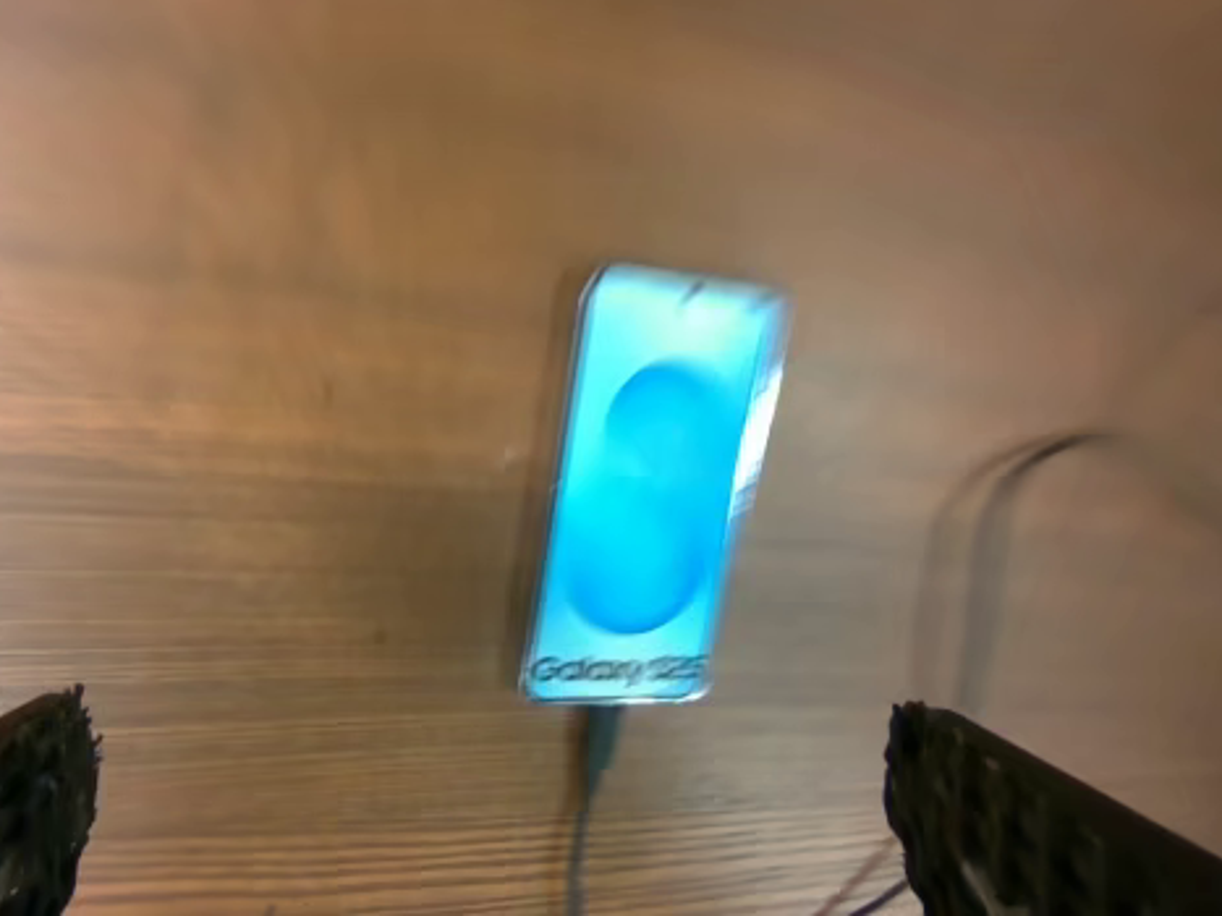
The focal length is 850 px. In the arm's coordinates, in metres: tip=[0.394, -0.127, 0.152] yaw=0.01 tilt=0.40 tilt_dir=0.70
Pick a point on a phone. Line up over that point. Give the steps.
Phone: at (676, 375)
Where the gripper would land: (323, 446)
Offset right in the image ≈ 0.114 m
Offset up in the image ≈ 0.020 m
Image right, in the arm's axes = (cos(yaw), sin(yaw)) = (cos(0.01), sin(0.01)) = (1.000, 0.010)
Image up, in the arm's axes = (-sin(yaw), cos(yaw)) = (-0.010, 1.000)
Move = offset right · image right + offset up · image up = 0.114 · (1.000, 0.010) + 0.020 · (-0.010, 1.000) = (0.114, 0.021) m
Target = tip + move = (0.394, -0.127) + (0.114, 0.021) = (0.508, -0.106) m
Distance to move = √(0.114² + 0.021²) = 0.116 m
Lined up already (within 0.02 m)? 0.116 ≥ 0.02, so no
